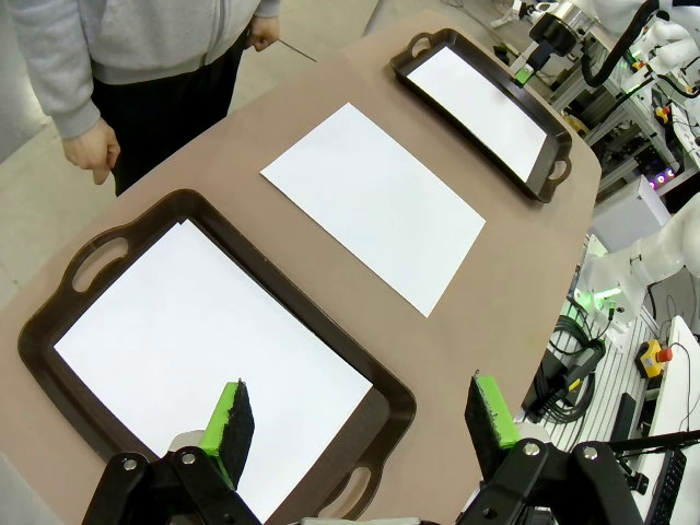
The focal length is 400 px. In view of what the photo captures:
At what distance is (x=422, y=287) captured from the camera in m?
0.529

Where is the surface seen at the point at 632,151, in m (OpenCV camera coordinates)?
(1.785, -0.725, 1.960)

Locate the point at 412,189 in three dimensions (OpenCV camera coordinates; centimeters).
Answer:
(9.6, -11.6, 58.3)

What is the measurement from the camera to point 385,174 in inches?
22.67

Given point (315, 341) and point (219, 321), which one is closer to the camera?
point (219, 321)

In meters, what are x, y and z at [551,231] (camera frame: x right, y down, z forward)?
(0.378, -0.066, 0.670)

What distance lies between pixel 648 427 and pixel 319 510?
0.954m

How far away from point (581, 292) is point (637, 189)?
4.723 feet

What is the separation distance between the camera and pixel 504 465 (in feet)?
0.273

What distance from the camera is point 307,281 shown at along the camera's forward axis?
0.477m

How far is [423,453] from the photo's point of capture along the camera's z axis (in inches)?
17.60

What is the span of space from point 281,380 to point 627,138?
2.603 metres

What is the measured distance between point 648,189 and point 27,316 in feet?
8.355

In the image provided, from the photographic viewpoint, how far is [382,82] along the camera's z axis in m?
0.652

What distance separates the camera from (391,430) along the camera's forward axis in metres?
0.431

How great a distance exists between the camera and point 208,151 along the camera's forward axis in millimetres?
491

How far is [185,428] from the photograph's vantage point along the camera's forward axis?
1.194ft

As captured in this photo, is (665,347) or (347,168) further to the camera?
(665,347)

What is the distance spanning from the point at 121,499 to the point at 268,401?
350 millimetres

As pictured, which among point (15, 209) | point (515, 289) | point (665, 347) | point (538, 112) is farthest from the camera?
point (15, 209)

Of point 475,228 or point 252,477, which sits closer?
point 252,477

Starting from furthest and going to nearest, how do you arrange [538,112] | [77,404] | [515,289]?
[538,112] → [515,289] → [77,404]

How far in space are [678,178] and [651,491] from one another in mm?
1908
